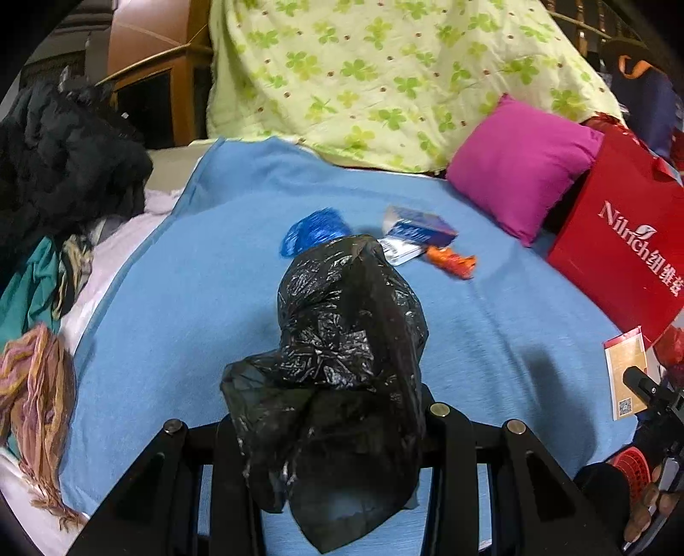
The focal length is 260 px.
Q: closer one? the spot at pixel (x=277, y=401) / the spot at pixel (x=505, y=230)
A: The spot at pixel (x=277, y=401)
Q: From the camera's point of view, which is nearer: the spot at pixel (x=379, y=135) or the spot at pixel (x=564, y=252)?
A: The spot at pixel (x=564, y=252)
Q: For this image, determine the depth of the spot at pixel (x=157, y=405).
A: 18.0 cm
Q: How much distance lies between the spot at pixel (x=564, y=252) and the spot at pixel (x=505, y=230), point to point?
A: 14.5 cm
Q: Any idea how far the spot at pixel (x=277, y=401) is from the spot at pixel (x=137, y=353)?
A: 24.6 cm
